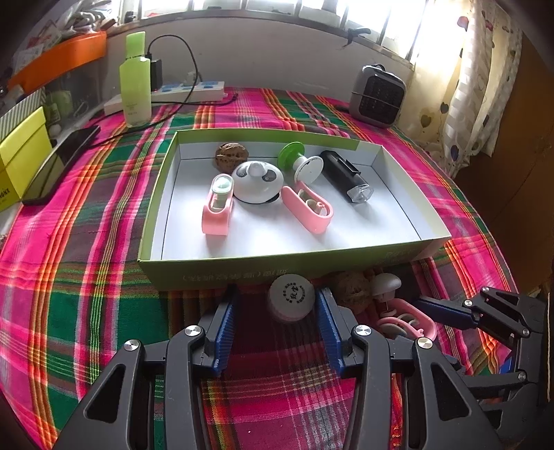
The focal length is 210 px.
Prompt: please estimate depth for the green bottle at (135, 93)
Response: 20.3cm from the camera.

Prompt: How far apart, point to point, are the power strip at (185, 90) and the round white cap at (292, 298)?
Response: It's about 39.2cm.

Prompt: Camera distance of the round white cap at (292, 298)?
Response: About 11.6cm.

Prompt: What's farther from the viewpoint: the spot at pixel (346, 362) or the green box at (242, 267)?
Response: The green box at (242, 267) is farther.

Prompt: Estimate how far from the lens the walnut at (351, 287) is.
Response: I'd say 11.8cm.

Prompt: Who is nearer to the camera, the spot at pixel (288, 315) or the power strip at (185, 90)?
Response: Looks like the spot at pixel (288, 315).

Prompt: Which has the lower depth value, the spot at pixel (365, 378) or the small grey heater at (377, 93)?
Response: The spot at pixel (365, 378).

